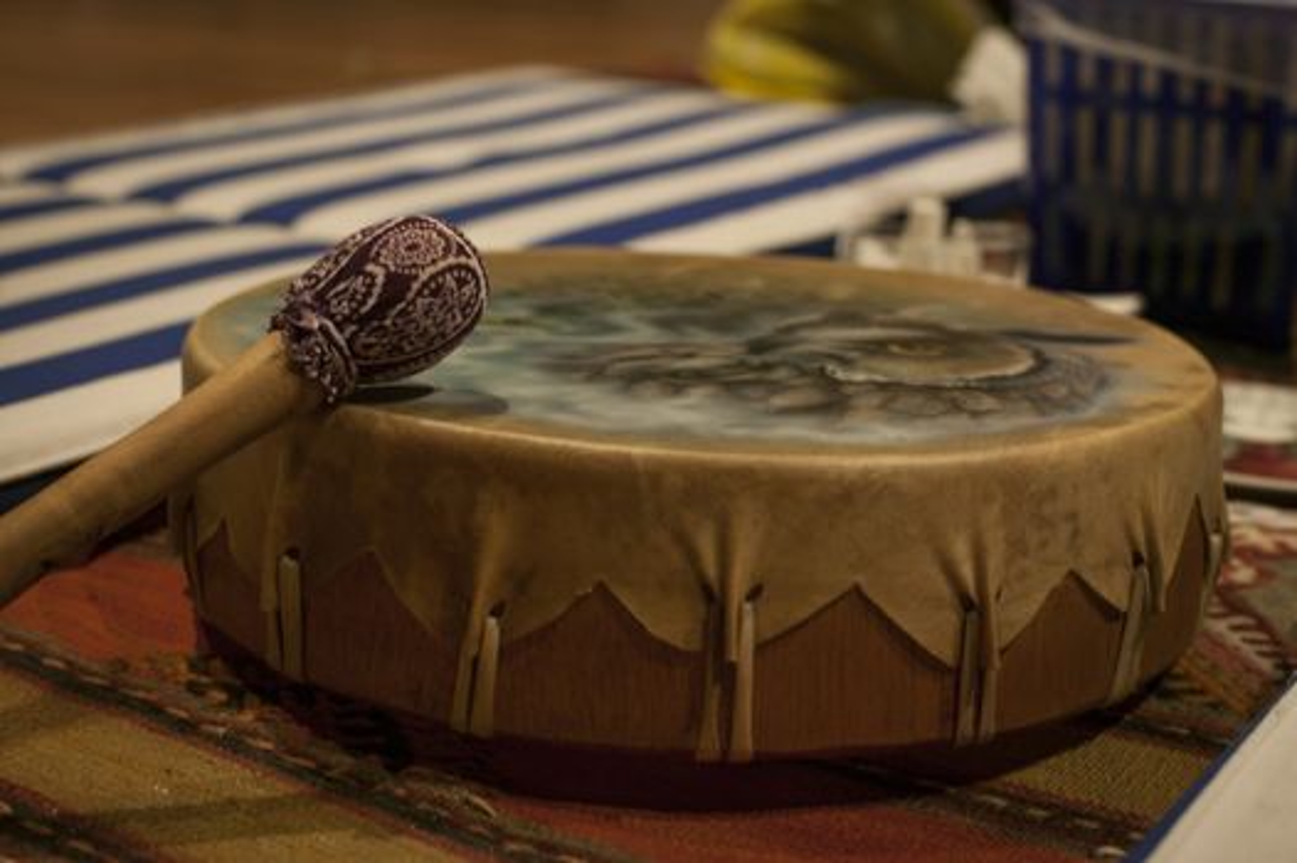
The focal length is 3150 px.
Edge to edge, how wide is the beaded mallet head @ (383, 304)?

2.3 in.

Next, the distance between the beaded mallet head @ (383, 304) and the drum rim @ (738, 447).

5.9 in.

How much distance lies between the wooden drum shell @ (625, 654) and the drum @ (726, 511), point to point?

2.7 in.

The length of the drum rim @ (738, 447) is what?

15.3 in.

